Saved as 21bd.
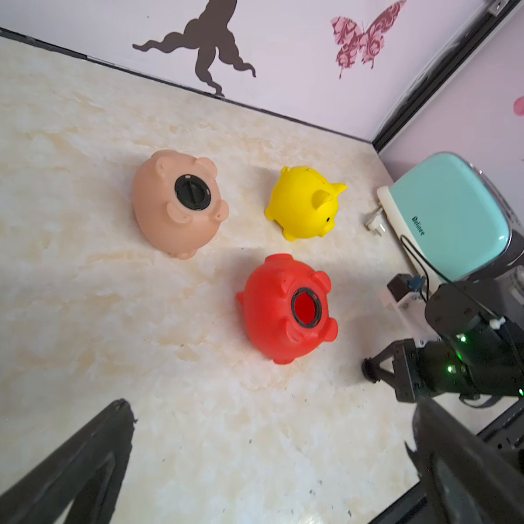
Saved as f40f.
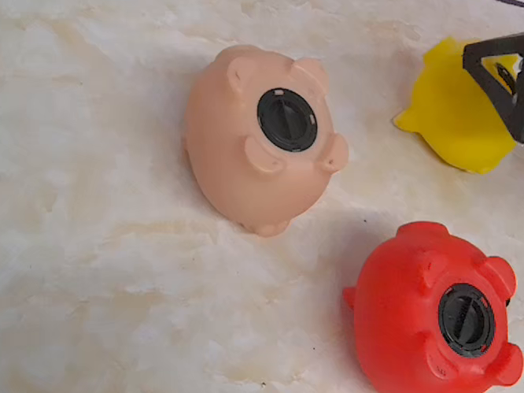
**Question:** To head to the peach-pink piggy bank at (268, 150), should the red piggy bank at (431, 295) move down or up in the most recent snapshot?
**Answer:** up

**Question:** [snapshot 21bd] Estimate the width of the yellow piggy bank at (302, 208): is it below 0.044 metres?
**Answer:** No.

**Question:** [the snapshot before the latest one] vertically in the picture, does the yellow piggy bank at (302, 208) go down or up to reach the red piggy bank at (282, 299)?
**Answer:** down

